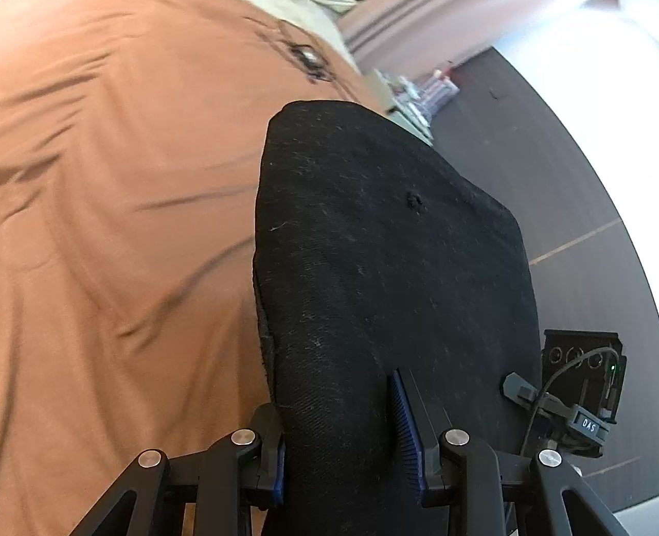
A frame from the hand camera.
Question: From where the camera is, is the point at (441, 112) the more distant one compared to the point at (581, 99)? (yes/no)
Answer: Yes

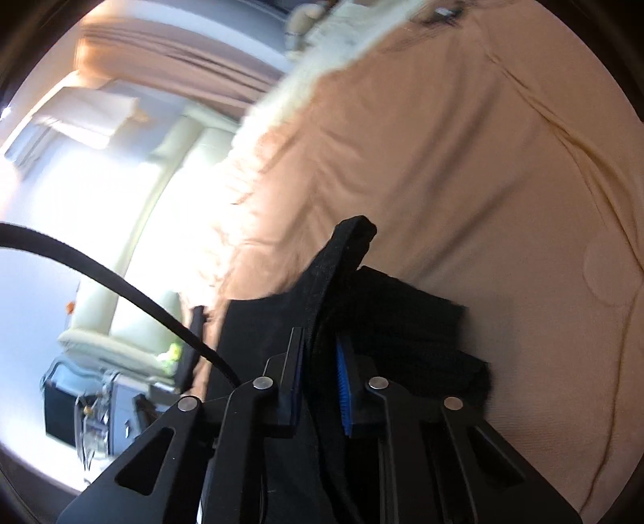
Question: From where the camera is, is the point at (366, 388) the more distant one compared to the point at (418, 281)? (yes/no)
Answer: No

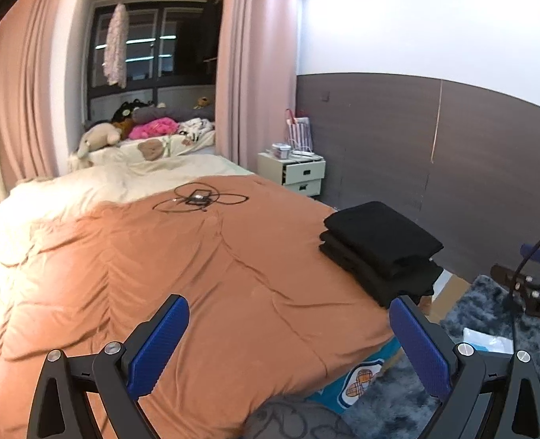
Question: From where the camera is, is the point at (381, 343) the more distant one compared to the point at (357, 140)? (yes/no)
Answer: No

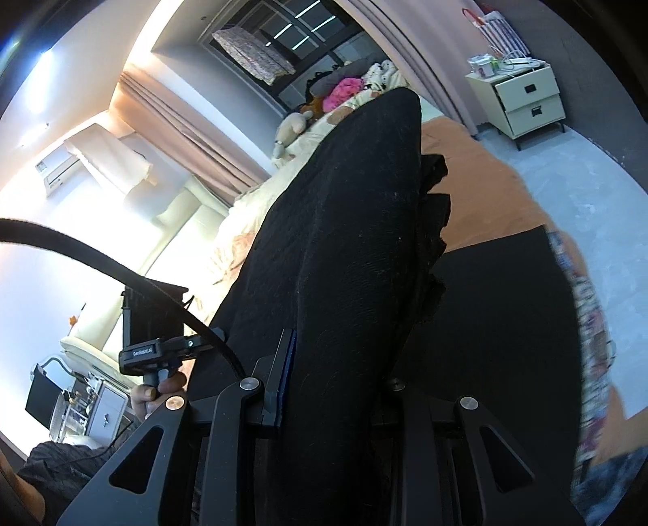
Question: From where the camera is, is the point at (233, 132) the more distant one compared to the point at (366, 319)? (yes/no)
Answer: Yes

